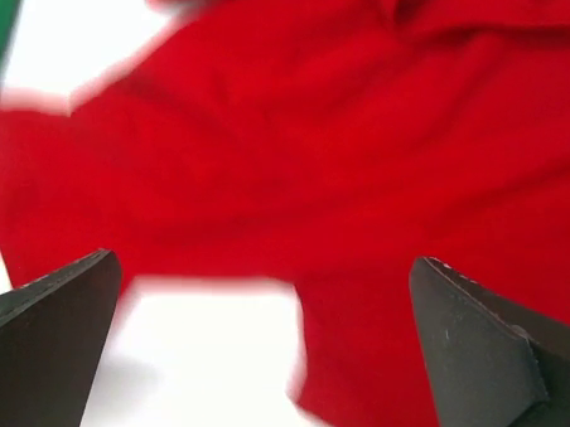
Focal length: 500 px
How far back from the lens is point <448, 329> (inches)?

Its depth is about 5 in.

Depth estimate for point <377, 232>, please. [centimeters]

Its depth is about 30 cm.

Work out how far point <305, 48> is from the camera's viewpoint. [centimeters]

Roughly 33 cm.

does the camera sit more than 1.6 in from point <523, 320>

yes

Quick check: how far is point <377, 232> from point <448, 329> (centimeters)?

Estimated: 18 cm.

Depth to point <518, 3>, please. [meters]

The depth is 0.27 m.

